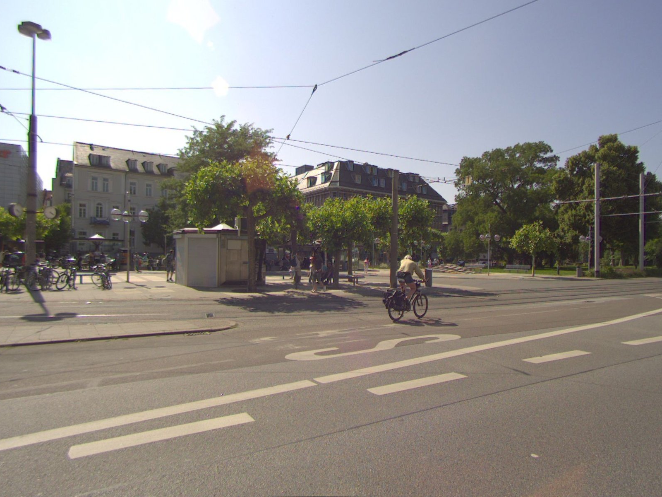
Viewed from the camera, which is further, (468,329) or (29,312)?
(29,312)

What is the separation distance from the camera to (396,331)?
29.4ft

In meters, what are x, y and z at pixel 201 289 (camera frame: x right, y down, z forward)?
(-5.97, 1.80, 18.58)

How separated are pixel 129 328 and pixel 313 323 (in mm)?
4319

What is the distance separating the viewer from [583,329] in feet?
30.4

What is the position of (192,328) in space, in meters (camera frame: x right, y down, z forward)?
(-3.18, 1.75, 9.21)

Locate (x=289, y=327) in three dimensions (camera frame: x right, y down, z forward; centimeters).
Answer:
(-98, 178, 951)

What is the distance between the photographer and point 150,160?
69179 mm

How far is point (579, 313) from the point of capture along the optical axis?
12177 mm

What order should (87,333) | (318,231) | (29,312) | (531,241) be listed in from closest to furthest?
(87,333)
(29,312)
(318,231)
(531,241)

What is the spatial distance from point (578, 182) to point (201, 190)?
158ft

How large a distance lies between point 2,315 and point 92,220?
5505 centimetres

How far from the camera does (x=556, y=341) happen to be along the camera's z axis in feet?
25.6

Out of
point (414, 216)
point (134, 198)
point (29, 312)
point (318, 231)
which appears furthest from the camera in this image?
point (134, 198)

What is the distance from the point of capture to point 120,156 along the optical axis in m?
65.7

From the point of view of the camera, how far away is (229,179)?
16850 mm

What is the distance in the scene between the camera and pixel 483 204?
65.5 m

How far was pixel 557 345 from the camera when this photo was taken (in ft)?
24.4

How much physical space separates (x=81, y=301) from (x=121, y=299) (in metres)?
1.30

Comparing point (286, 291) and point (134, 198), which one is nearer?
point (286, 291)

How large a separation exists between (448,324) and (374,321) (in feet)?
5.89

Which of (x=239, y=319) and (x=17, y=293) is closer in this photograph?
(x=239, y=319)

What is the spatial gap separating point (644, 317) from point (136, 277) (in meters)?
25.1
